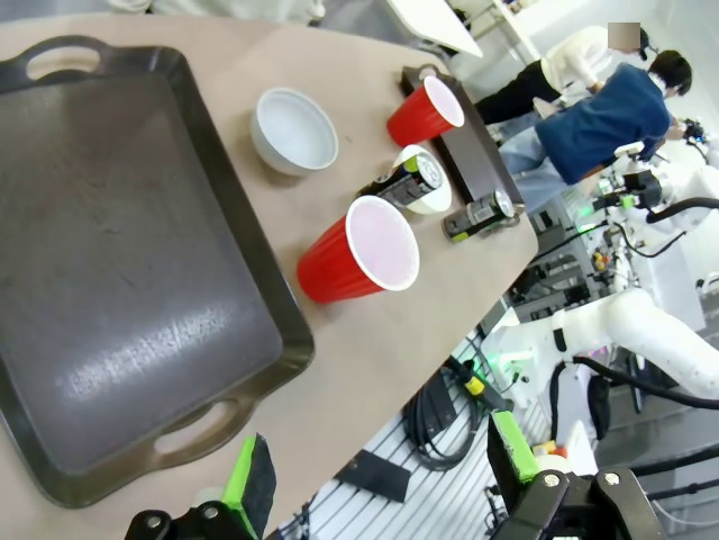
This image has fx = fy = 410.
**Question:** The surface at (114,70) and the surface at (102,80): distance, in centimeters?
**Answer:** 1.8 cm

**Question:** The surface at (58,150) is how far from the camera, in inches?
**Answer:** 11.3 in

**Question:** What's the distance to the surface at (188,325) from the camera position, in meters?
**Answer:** 0.333 m

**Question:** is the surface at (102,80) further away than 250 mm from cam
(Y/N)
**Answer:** Y

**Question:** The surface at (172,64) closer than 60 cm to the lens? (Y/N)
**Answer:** Y

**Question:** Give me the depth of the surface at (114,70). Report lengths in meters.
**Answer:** 0.341 m

